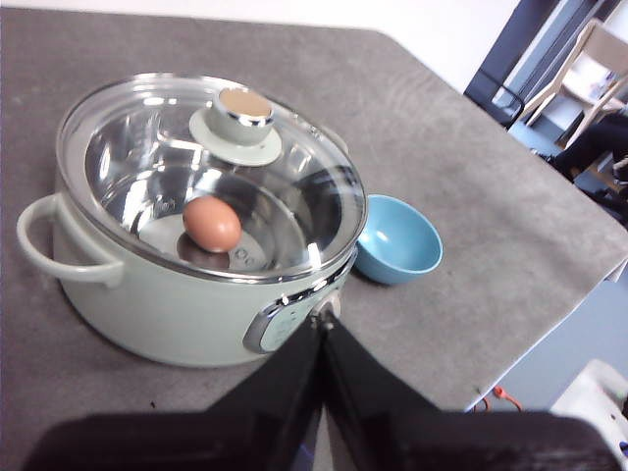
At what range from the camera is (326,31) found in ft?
3.36

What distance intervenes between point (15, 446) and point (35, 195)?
0.24m

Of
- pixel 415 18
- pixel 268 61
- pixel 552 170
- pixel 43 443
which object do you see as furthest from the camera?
pixel 415 18

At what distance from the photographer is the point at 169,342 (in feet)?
1.06

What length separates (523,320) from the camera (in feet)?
1.87

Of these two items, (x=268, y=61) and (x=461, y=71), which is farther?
(x=461, y=71)

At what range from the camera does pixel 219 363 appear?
34.8cm

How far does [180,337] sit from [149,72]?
18.89 inches

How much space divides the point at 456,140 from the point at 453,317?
1.478ft

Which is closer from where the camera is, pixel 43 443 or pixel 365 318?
pixel 43 443

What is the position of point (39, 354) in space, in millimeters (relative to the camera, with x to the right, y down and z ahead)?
(-214, 90, 341)

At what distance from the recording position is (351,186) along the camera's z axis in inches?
16.04

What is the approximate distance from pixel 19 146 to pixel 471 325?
54.0cm

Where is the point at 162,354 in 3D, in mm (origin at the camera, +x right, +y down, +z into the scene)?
(-118, 89, 334)

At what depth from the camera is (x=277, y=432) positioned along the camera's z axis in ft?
0.23

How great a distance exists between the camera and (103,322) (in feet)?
1.08

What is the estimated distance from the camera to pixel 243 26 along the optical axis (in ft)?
2.90

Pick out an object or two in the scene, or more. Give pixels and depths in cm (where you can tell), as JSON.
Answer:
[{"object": "brown egg", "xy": [213, 224], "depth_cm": 38.1}, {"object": "chair", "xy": [605, 46]}]
